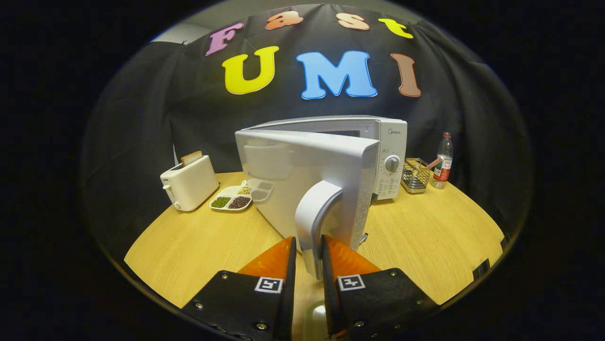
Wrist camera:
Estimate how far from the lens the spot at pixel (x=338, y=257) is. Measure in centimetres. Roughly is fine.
10 centimetres
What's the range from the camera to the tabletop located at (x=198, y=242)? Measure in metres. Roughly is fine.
0.30 metres
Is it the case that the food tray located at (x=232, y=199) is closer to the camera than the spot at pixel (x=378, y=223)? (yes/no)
No
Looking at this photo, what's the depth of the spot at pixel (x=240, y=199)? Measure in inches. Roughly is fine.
19 inches
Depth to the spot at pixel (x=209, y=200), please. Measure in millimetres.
515 millimetres
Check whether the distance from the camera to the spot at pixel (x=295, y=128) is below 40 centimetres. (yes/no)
Yes
